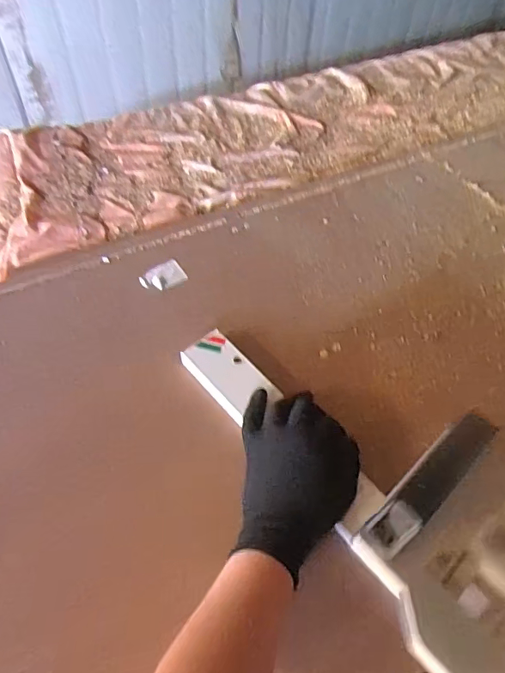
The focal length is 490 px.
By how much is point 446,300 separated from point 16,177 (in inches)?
24.69

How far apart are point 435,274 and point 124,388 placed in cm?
40.5

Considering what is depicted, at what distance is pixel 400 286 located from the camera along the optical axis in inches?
23.94

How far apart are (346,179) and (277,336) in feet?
1.029

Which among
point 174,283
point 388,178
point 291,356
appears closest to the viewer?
point 291,356

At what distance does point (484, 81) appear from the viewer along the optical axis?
0.954m

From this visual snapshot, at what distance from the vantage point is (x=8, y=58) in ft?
3.842

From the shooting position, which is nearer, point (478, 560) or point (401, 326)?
point (478, 560)

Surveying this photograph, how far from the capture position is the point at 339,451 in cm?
44.2

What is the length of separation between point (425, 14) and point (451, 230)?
1.541 m

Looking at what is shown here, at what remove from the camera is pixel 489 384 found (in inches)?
20.95

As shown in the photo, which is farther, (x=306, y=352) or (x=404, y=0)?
(x=404, y=0)

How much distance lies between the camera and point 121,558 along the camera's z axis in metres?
0.457

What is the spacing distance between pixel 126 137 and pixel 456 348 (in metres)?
0.608

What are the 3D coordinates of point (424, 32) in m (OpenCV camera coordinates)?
(0.632, -1.118, 1.794)

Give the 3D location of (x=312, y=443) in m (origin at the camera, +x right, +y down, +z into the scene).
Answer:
(0.054, 0.096, 0.440)

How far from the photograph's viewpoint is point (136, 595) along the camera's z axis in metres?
0.453

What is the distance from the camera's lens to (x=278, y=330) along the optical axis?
0.556 metres

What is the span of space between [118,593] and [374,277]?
44.7 centimetres

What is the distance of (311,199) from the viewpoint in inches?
27.37

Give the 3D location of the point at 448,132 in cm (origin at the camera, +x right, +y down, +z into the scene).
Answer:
(34.3, -35.6, 85.3)

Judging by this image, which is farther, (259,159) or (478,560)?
(259,159)

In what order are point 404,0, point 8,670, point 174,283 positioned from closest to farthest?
point 8,670 < point 174,283 < point 404,0
